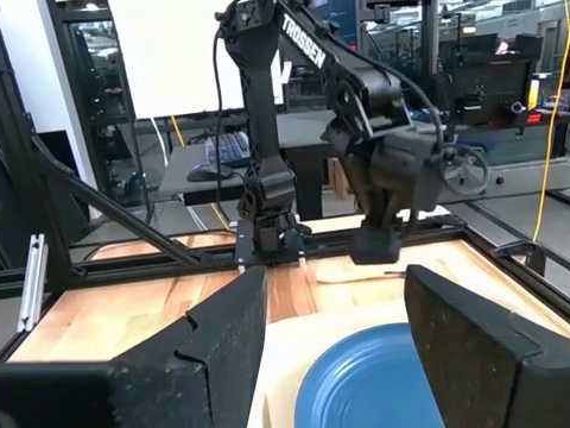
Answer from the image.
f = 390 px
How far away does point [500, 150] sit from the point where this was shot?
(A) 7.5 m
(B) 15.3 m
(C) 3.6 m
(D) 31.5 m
(C)
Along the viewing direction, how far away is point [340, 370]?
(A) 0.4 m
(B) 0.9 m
(A)
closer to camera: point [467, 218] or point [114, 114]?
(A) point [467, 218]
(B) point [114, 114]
(A)
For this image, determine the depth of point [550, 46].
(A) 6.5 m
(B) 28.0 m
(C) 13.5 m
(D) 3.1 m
(D)
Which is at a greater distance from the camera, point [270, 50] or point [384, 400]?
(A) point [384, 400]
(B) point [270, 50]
(B)
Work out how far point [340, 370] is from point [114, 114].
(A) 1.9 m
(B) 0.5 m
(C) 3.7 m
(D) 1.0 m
(C)
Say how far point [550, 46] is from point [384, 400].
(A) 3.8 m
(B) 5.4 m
(A)
